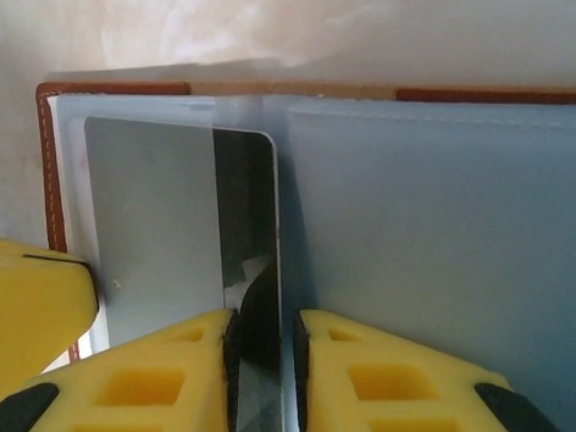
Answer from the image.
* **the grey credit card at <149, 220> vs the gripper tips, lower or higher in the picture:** higher
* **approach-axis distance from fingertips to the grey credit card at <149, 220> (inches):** 1
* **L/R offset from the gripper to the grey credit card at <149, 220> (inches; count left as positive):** +1
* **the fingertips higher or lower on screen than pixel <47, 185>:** lower
